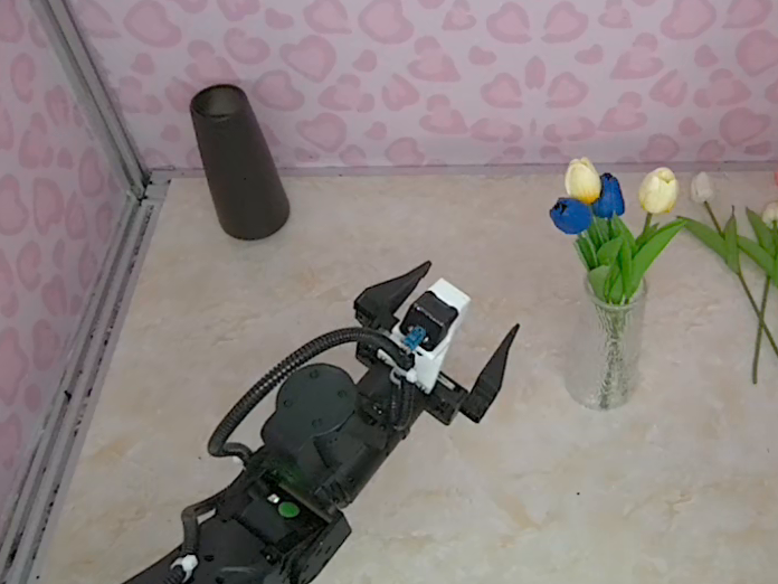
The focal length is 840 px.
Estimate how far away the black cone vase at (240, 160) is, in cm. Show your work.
Real size ≈ 22.2 cm
Edge pixels: (218, 80), (262, 239)
Size in the image = √((262 - 218)² + (239 - 80)²) = 165 px
Depth = focal length · real size / size in the image = 840 · 22.2 / 165 = 113.0 cm
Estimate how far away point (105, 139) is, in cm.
117.5
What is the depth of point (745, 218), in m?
1.175
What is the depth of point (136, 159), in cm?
122.3
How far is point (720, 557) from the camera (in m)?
0.879
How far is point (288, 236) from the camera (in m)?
1.148
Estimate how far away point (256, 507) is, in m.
0.605
